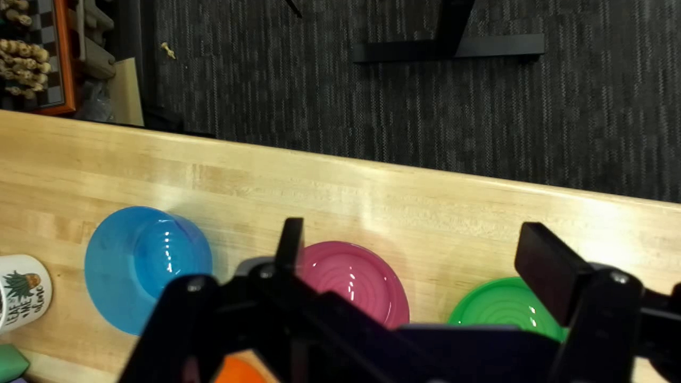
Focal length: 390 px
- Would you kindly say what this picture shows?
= It shows a robot gripper's view of a wooden table with colourful dishes on it, beside a dark carpeted floor.
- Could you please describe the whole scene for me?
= A light wooden table holds several colourful round containers, including blue, pink and green ones, along with a white cup decorated with a potted plant and lettering. Black gripper parts reach in from the bottom and right of the view. Beyond the table's edge is a dark patterned carpet with a black metal stand or leg on it.
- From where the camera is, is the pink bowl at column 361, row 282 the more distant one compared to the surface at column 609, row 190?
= No.
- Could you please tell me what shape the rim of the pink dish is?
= It is round.
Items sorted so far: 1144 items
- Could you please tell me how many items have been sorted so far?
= 1144 items
